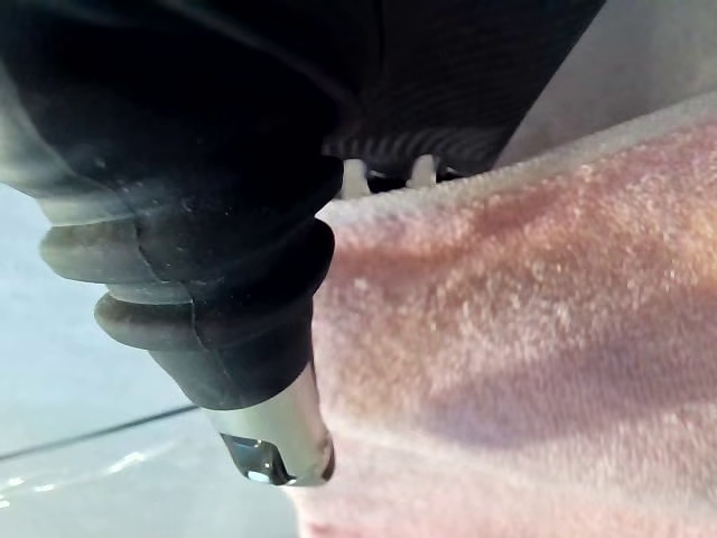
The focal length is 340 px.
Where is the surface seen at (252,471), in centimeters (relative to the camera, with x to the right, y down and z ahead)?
(-2.6, 5.0, 8.9)

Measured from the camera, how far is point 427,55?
6.6 centimetres

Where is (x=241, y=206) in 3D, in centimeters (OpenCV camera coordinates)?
(-1.8, -1.2, 5.5)

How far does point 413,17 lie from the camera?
0.06 metres

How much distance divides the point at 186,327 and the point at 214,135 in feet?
0.11

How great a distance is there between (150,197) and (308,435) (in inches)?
2.72

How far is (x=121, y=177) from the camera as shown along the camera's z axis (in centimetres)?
5.2

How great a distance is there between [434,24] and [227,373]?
75 millimetres

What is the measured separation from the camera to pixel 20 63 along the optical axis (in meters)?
0.04

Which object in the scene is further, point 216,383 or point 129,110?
point 216,383

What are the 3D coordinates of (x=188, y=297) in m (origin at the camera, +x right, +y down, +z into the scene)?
(-0.027, 0.003, 0.058)

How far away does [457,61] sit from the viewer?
0.07 metres

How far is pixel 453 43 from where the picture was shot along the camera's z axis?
0.212 feet

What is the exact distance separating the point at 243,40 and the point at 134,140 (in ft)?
0.07

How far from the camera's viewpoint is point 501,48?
6.6 centimetres

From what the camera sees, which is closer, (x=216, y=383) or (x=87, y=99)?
(x=87, y=99)

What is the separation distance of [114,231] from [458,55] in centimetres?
7.2

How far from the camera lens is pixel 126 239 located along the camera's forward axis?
2.19 inches

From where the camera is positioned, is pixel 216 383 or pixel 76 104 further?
pixel 216 383

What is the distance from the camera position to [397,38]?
0.06m
